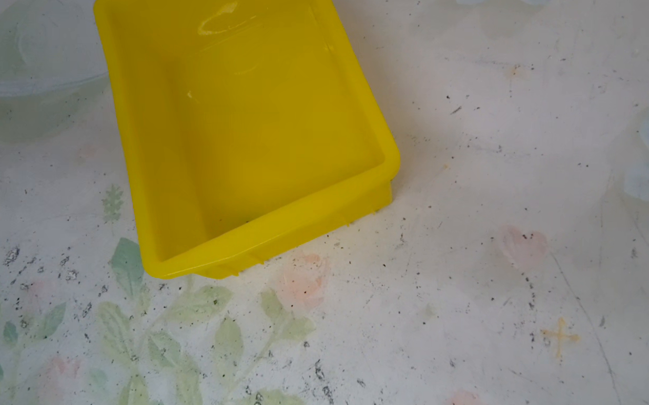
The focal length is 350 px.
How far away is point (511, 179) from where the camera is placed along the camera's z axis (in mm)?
273

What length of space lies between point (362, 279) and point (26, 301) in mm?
307

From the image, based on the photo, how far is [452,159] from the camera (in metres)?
0.29

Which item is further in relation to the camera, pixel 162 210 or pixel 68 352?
pixel 68 352

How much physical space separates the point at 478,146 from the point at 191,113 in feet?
0.88

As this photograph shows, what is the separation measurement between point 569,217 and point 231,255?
0.819ft

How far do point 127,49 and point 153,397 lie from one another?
267mm

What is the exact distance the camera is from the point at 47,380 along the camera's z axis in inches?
12.65

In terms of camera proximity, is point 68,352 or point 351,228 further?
point 68,352

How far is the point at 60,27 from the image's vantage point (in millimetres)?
456

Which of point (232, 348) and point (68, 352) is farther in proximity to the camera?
point (68, 352)

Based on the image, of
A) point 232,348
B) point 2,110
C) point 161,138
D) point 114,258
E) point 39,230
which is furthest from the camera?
point 2,110

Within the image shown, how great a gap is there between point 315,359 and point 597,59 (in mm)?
333

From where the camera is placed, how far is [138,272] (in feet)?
1.09

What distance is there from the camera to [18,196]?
393mm

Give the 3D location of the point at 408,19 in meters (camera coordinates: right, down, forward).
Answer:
(0.082, -0.161, 0.347)

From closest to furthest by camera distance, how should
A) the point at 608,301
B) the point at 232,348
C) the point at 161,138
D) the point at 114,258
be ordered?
the point at 608,301
the point at 232,348
the point at 161,138
the point at 114,258

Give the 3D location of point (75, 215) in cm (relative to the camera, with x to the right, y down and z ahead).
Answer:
(-23.0, 1.4, 36.9)

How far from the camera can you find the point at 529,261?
0.25 meters

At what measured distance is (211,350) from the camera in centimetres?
29.2

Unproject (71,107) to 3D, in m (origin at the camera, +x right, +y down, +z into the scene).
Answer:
(-0.255, -0.088, 0.414)

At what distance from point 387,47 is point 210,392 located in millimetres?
320

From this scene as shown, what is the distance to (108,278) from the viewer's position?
1.107ft
